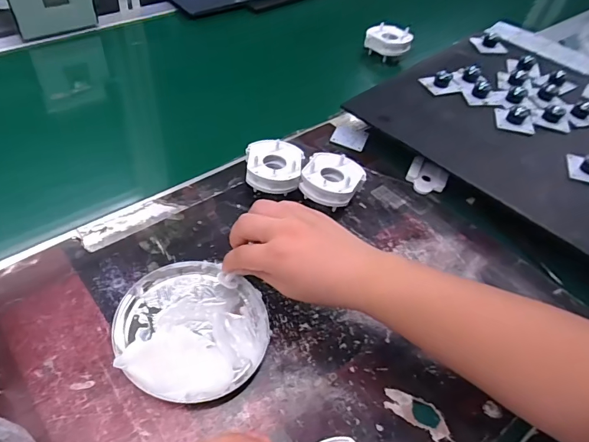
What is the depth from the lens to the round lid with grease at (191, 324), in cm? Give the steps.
Opposite edges: (111, 332), (270, 332)
Real size across the view: about 13.5 cm
Size in pixels = 270 - 111 = 159 px
Focal length: about 400 px
Depth = focal length * real size / size in pixels = 400 * 13.5 / 159 = 34.0 cm
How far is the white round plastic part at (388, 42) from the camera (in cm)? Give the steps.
Opposite edges: (363, 42), (412, 42)
Real size across the view: about 7.9 cm
Size in pixels = 412 - 363 = 49 px
Depth = focal length * real size / size in pixels = 400 * 7.9 / 49 = 64.5 cm
